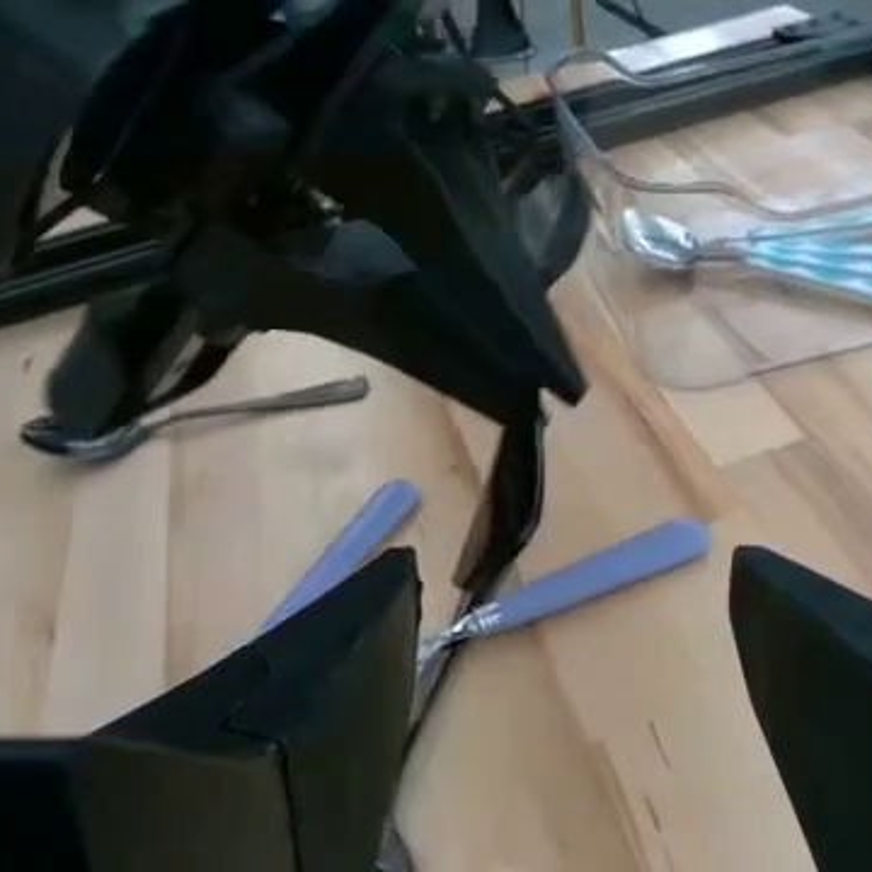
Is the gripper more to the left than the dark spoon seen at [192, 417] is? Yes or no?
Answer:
No
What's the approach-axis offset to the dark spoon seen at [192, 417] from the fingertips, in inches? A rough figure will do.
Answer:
11 in.
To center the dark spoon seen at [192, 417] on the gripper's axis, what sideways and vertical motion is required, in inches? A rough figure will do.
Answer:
7 in left / 3 in down.
